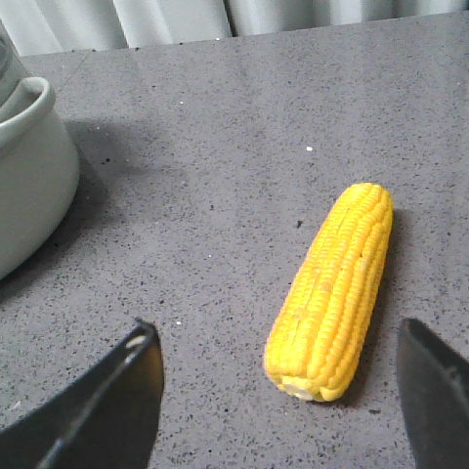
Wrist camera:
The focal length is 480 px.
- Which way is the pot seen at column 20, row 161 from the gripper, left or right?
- Looks like left.
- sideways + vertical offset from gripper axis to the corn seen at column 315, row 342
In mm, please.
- The gripper should go 21 mm to the right and 76 mm down.
